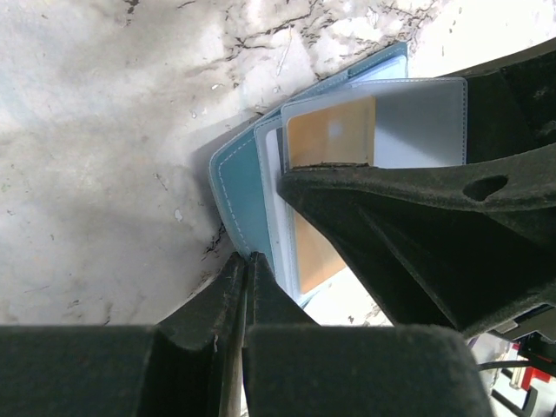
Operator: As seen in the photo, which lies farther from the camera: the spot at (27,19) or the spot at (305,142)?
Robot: the spot at (305,142)
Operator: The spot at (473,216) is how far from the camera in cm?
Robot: ~9.8 cm
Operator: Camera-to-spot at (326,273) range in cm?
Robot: ~18.9 cm
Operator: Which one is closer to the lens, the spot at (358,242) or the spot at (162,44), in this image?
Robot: the spot at (162,44)
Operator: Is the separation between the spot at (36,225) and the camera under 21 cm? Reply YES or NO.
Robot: YES
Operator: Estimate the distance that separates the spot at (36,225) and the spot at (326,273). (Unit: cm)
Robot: ~13.0 cm
